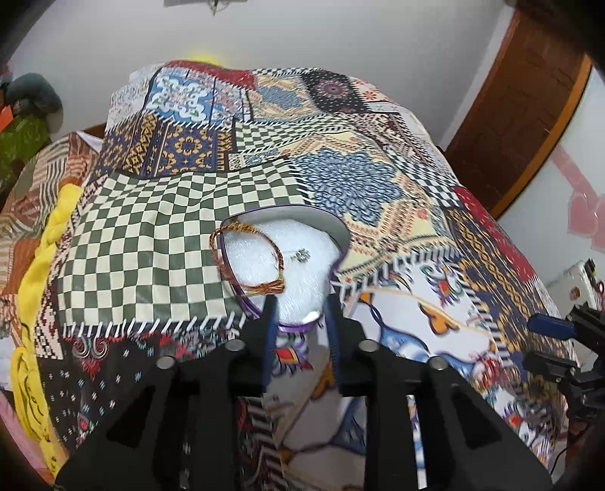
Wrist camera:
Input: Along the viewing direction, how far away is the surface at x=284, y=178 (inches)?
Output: around 9.7 in
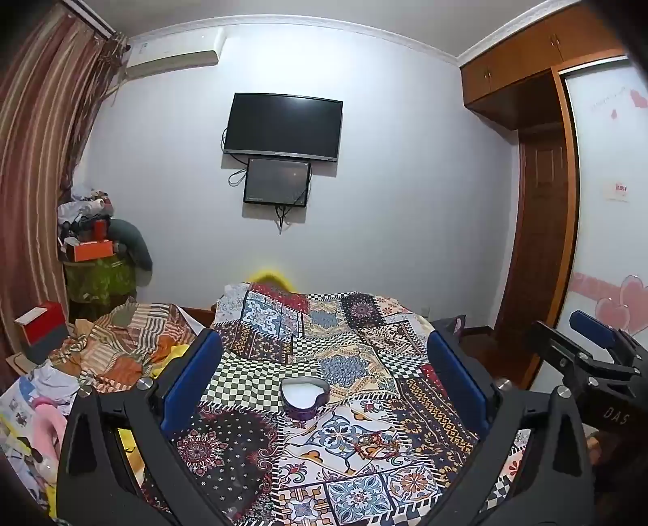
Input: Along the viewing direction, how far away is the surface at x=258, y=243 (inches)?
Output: around 63.3 in
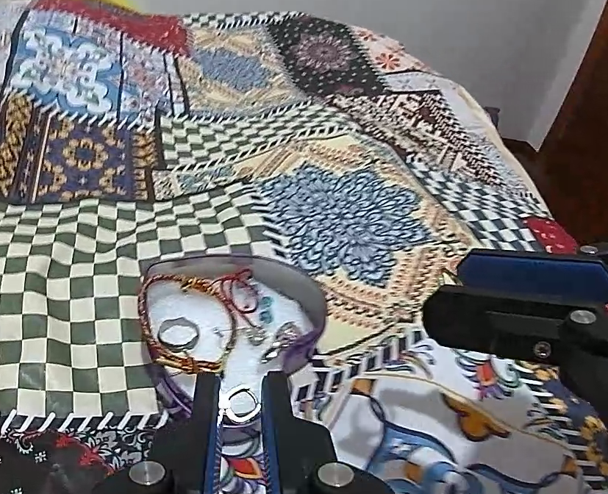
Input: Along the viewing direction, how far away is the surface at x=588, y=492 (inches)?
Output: around 6.9 in
